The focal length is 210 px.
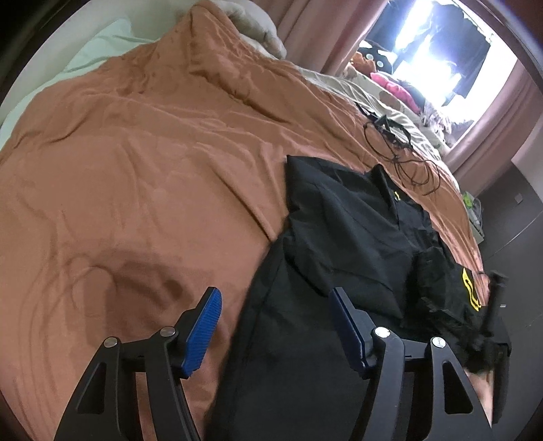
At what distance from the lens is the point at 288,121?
45.7 cm

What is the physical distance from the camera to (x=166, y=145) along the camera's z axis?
281 millimetres

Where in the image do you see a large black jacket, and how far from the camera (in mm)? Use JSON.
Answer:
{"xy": [343, 233], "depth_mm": 286}

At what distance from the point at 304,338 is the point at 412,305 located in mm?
208

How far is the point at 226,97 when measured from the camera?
432 millimetres

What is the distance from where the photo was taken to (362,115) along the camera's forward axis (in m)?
0.582

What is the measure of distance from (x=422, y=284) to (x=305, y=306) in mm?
224

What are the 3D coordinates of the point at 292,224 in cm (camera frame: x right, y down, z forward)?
(2.6, -1.4, 26.7)

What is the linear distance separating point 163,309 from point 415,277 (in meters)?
0.379

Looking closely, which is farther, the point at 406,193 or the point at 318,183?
the point at 406,193

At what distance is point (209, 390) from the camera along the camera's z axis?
0.442 ft

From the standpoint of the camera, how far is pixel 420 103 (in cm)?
108.4

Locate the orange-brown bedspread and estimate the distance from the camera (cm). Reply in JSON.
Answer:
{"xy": [135, 163], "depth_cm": 23.8}

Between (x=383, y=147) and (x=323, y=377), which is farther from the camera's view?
(x=383, y=147)

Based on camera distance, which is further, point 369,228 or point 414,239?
point 414,239

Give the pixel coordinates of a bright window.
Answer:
[437, 57]

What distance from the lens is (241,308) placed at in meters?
0.192

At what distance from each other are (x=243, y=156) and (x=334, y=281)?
0.240m

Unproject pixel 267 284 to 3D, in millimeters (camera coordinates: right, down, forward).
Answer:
(-5, 50, 210)

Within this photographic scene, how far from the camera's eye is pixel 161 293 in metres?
0.169
